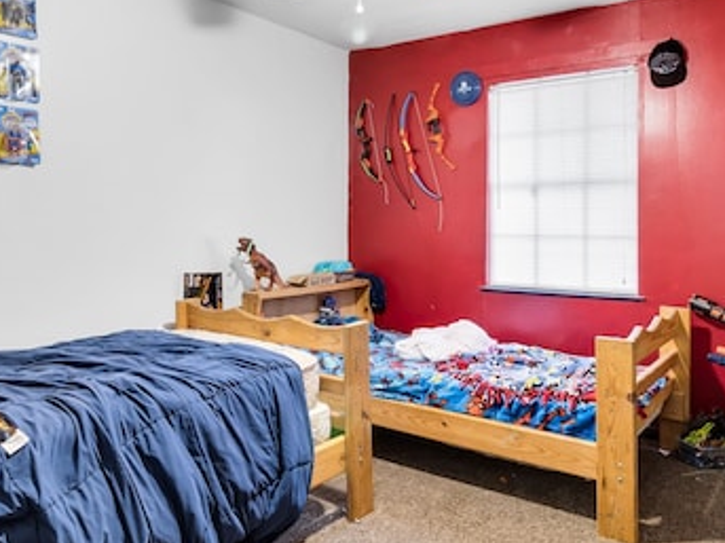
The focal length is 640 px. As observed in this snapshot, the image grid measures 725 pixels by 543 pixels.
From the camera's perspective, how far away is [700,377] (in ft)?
11.2

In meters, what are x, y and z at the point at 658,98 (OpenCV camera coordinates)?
(1.57, -0.93, 3.42)

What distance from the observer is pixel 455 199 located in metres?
4.12

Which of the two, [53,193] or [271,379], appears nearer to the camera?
[271,379]

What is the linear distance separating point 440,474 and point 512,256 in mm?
1485

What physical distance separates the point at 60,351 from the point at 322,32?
258cm

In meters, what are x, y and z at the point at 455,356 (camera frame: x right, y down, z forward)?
(0.50, 0.44, 3.52)

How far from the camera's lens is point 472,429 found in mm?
2804

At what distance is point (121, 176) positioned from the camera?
3.06 m

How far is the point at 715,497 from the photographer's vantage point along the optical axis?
279 centimetres

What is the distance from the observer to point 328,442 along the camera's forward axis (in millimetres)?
2549

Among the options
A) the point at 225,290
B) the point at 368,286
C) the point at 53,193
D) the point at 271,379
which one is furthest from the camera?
the point at 368,286

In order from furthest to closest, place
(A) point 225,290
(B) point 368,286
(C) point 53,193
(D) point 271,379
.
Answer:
(B) point 368,286 > (A) point 225,290 > (C) point 53,193 > (D) point 271,379

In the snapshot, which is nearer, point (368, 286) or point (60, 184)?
point (60, 184)

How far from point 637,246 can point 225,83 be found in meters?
2.46

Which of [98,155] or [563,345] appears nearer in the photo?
[98,155]

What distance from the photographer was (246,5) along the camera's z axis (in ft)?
11.6

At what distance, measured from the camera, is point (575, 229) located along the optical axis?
3.75 metres

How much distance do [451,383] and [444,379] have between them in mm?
64

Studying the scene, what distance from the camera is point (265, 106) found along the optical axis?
150 inches

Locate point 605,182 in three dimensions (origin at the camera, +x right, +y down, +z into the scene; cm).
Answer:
(137, -51, 364)

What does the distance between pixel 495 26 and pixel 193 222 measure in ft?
7.14

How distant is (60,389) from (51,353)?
1.82 ft
